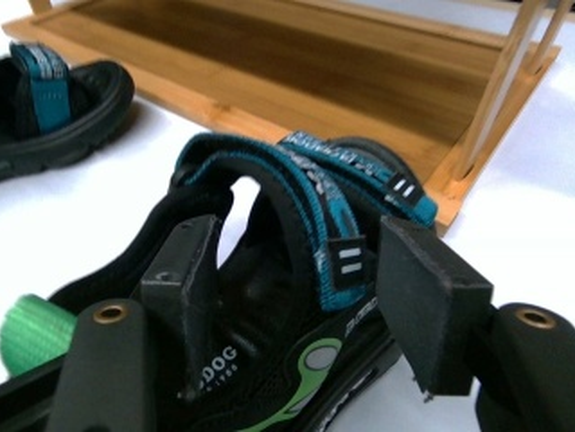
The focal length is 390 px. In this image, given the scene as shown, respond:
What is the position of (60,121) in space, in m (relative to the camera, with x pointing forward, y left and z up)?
(0.230, 0.140, 0.058)

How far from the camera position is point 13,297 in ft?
0.588

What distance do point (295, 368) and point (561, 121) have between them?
10.03 inches

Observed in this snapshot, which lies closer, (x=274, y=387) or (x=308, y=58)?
(x=274, y=387)

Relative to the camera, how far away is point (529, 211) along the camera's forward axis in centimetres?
21.1

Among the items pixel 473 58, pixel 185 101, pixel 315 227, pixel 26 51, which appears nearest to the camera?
pixel 315 227

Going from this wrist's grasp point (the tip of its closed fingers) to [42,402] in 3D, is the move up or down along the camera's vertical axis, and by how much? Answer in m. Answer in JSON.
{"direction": "down", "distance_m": 0.023}

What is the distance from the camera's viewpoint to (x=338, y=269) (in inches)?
4.00

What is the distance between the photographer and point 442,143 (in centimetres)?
24.5

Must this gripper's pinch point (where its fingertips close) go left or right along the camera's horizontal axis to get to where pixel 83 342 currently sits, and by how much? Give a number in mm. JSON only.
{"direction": "left", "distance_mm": 30}

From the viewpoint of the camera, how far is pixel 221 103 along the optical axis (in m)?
0.272

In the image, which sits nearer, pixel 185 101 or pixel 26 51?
pixel 26 51

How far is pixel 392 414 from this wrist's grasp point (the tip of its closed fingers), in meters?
0.082

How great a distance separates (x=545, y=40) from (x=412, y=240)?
0.897ft

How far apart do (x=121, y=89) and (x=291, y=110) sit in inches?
4.50

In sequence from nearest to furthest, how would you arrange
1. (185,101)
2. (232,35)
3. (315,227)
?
(315,227) < (185,101) < (232,35)

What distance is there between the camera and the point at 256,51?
1.100ft

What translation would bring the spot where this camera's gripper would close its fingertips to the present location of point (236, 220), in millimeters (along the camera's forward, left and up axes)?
(97, 28, 4)

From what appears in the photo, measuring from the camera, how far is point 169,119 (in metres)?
0.276

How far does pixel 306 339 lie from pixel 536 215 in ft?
0.543

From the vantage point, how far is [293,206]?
10.5 cm

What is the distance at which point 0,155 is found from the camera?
0.221m

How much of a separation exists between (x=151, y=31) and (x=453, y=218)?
0.329 meters

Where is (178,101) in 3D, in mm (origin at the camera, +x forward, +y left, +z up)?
(276, 79, 82)

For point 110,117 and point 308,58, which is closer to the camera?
point 110,117

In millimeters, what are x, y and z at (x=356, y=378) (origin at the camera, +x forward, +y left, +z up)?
(111, -19, -46)

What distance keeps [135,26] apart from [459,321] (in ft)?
1.371
